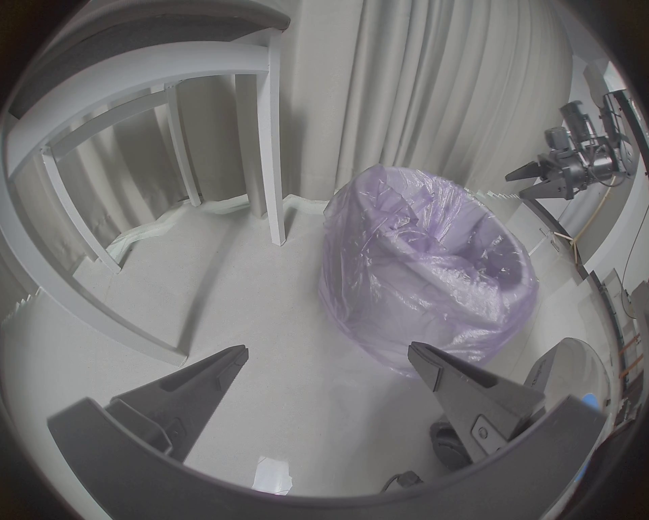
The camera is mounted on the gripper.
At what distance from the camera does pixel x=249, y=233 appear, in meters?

0.445

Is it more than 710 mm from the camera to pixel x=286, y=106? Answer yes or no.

No

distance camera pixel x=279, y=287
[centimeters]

35.2

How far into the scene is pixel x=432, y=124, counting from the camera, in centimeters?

43.2

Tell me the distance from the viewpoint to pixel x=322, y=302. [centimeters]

34.0

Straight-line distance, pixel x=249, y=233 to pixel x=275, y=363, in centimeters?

32.8

